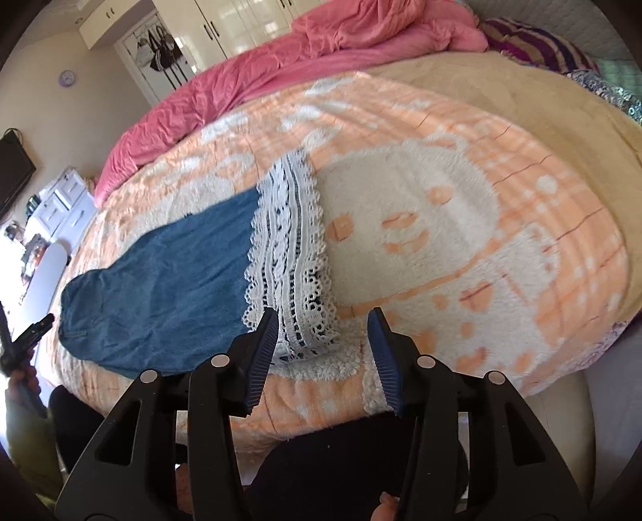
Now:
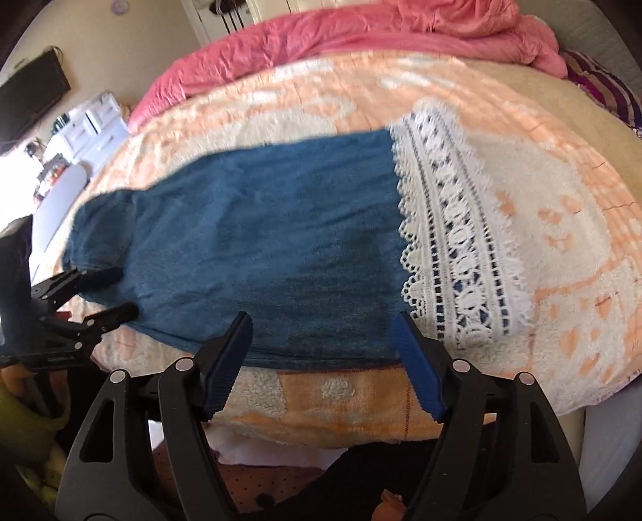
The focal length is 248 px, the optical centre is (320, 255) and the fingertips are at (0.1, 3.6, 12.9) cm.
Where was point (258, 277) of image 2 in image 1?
[170, 323]
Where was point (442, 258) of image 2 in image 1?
[269, 290]
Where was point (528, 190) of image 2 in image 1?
[379, 200]
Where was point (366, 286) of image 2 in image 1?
[224, 318]
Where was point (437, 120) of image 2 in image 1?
[286, 165]
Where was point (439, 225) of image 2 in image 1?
[269, 264]
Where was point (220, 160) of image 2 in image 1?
[154, 237]
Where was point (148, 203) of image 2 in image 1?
[111, 279]
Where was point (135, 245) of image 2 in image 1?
[105, 313]
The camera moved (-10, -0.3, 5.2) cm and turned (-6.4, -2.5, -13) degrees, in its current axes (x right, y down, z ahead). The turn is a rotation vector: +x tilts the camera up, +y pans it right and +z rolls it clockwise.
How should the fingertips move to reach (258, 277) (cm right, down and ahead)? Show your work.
Match in image 1: (170, 323)
Lens distortion: too large to triangulate
Depth ≈ 15.9 cm
Right of the camera = (x - centre x) · depth / focal length = (258 - 320) · 15.9 / 248 = -4.0 cm
Down from the camera = (y - centre y) · depth / focal length = (277 - 255) · 15.9 / 248 = 1.4 cm
From the fingertips = (right, down, depth) - fingertips = (-4.0, 1.4, 15.9) - (0.1, 3.6, 12.9) = (-4.1, -2.2, 3.0) cm
Is that point where the fingertips would close? no
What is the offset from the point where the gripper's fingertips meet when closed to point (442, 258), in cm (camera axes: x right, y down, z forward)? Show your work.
Match in image 1: (269, 290)
Lens distortion: too large to triangulate
Depth ≈ 12.5 cm
Right of the camera ≈ 6.7 cm
Down from the camera ≈ 0.2 cm
From the fingertips = (right, down, depth) - fingertips = (6.7, 0.2, 12.5) - (0.1, 3.6, 12.9) = (6.6, -3.4, -0.4) cm
Is that point where the fingertips would close? no
